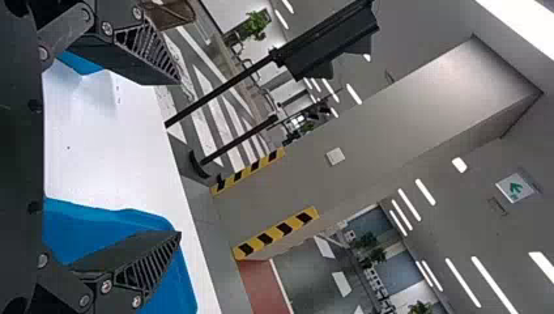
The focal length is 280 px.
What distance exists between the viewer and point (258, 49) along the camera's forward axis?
823.2 centimetres

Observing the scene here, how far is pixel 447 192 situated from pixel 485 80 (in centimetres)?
321.1

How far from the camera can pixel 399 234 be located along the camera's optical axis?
9.53m

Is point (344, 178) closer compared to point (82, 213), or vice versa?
point (82, 213)

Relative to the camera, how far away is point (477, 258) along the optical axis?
5.27m

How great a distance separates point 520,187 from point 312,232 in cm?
203.6

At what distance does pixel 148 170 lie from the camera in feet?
1.73

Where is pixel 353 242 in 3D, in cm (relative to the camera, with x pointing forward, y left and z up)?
(956.1, -243.4, -293.8)

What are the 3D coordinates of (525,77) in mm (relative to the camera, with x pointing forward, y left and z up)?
(2138, -1858, 592)

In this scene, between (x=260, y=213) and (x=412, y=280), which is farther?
(x=412, y=280)

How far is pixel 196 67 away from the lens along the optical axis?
5.01 m

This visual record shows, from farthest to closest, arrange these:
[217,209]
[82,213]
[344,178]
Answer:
[217,209], [344,178], [82,213]

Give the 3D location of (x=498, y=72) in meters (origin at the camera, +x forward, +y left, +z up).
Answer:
(2.219, -1.714, 0.656)

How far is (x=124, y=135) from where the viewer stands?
51.6 centimetres

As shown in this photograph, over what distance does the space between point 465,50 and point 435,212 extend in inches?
181.59

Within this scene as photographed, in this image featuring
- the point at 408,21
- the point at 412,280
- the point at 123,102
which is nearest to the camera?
the point at 123,102

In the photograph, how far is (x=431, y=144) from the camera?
2194mm

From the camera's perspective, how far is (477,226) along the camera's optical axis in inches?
176.94

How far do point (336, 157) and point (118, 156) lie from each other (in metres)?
2.08

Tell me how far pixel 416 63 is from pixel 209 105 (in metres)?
2.95

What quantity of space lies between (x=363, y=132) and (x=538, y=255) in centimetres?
280.5

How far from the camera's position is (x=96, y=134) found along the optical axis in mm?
446

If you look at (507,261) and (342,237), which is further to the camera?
(342,237)
